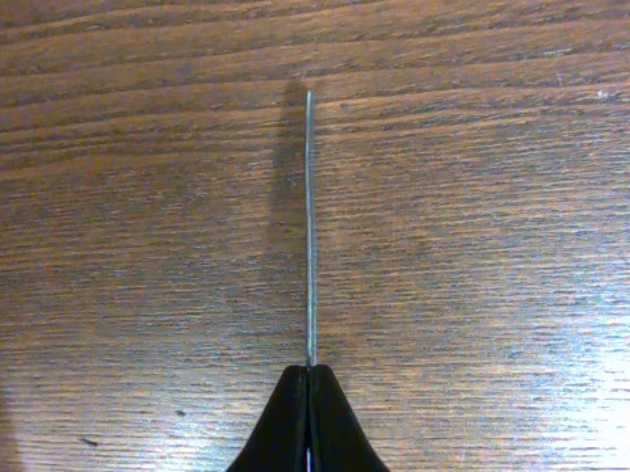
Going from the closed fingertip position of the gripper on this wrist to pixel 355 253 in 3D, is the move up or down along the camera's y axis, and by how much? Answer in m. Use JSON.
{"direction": "up", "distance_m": 0.030}

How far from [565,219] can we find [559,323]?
0.078 ft

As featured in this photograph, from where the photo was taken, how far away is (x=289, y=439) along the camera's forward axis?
62 millimetres

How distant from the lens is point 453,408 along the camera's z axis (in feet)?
0.341

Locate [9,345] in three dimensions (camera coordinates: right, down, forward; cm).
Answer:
(-8.6, 3.1, 11.9)

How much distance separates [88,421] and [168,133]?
0.084 meters

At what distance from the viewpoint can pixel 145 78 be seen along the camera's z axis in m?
0.101

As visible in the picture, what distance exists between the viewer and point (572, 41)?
88mm

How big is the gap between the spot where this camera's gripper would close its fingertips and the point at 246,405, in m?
0.025

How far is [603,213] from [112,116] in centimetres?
11.5

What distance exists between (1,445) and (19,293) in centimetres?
4.9

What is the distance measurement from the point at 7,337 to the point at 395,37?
129mm

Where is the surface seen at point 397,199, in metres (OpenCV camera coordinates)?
(0.019, -0.008, 0.098)

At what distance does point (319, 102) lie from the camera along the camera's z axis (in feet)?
0.316

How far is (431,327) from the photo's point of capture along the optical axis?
0.101 meters

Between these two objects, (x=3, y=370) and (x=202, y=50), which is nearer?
(x=202, y=50)

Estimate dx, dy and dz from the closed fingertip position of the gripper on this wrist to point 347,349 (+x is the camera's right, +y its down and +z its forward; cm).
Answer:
(0.9, -0.6, 1.0)

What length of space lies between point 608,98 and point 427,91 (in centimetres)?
3.7

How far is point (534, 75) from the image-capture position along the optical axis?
0.294ft

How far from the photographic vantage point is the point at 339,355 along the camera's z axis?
0.346 ft

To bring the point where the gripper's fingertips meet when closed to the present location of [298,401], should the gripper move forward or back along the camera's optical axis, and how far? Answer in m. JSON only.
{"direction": "back", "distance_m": 0.021}

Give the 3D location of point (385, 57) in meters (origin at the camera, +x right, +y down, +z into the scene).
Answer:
(0.015, -0.039, 0.093)

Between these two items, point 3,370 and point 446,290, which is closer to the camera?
point 446,290

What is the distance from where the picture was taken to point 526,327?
0.098 meters
